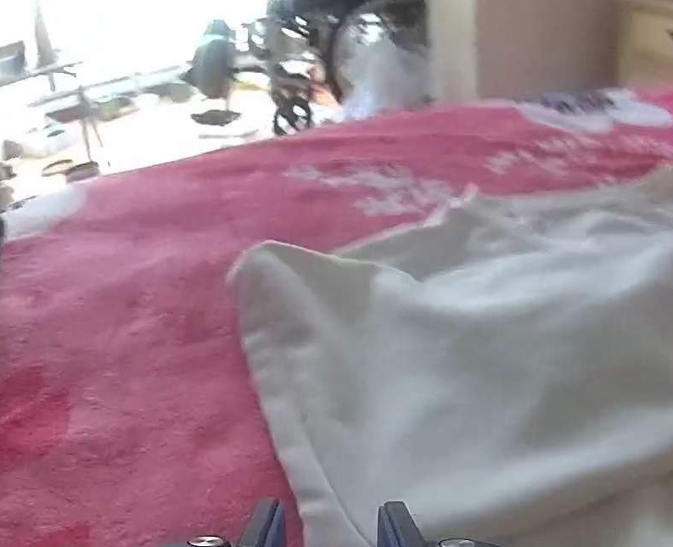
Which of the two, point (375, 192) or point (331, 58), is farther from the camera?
point (331, 58)

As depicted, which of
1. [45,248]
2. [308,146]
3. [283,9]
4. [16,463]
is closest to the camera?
[16,463]

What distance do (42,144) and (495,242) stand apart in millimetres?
2576

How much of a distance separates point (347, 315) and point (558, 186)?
23.7 cm

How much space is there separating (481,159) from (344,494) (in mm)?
358

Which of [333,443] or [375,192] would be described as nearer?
[333,443]

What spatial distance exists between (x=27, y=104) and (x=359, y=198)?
8.613 ft

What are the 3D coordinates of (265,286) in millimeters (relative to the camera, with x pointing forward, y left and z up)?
(323, 36, -6)

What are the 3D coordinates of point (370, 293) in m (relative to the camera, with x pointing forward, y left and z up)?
(0.327, -0.017, -0.010)

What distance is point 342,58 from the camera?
77.44 inches

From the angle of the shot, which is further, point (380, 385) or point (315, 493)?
point (380, 385)

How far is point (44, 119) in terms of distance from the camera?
2.638m

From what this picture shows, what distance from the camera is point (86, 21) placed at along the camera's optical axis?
2.799 meters

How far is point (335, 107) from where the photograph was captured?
2054 mm

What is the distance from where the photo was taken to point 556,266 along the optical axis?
1.043 feet

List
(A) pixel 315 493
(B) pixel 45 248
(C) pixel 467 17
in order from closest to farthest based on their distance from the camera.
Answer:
(A) pixel 315 493, (B) pixel 45 248, (C) pixel 467 17

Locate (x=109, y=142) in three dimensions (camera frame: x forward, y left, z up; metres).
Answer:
(2.508, 0.937, 0.567)

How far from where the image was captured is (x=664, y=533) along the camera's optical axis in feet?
0.627

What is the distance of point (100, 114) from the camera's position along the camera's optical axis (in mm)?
2827

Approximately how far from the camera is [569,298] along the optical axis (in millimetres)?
284

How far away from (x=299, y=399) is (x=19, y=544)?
13.5 cm

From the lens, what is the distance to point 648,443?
0.221 m

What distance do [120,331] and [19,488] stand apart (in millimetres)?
119
